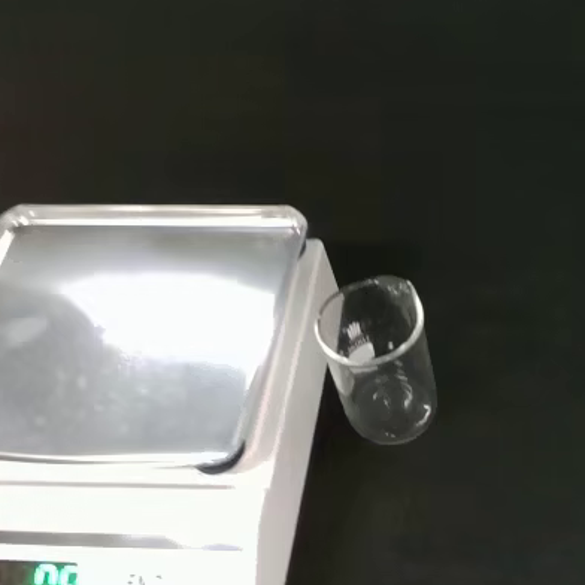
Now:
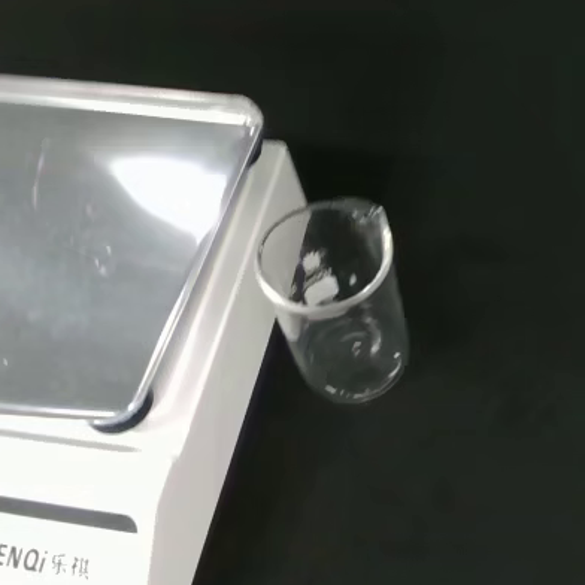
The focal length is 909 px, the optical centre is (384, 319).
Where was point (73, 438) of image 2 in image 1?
[184, 483]
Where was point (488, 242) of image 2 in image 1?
[491, 308]
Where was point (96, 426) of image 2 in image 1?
[203, 468]
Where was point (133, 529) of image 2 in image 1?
[238, 549]
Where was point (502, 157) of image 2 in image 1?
[494, 240]
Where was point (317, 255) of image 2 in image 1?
[357, 325]
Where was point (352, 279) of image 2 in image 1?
[389, 344]
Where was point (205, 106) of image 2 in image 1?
[258, 215]
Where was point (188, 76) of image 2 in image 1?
[224, 195]
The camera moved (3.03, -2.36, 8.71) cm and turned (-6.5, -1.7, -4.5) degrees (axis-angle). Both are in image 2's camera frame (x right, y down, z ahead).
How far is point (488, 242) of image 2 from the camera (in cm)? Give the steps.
Match in image 1: (491, 308)
Lens distortion: small
With the camera's turn undone = (491, 308) rotated by (6.5, 1.7, 4.5) degrees = (524, 214)
Disparity in x = 524 - 488 = 36 px
Pixels from centre = 524 - 384 = 140 px
Depth = (focal length * move right - pixels from centre * move ahead) / disparity = (909 * 3.03 - 140 * 8.71) / 36 = (2754.27 - 1219.4) / 36 = 1534.87 / 36 = 42.6 cm
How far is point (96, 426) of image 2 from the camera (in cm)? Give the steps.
Match in image 1: (203, 468)
Lens distortion: small
With the camera's turn undone = (203, 468) rotated by (6.5, 1.7, 4.5) degrees = (226, 350)
Disparity in x = 226 - 96 = 130 px
Pixels from centre = 226 - 384 = -158 px
Depth = (focal length * move right - pixels from centre * move ahead) / disparity = (909 * 3.03 - (-158) * 8.71) / 130 = (2754.27 - (-1376.18)) / 130 = 4130.45 / 130 = 31.8 cm
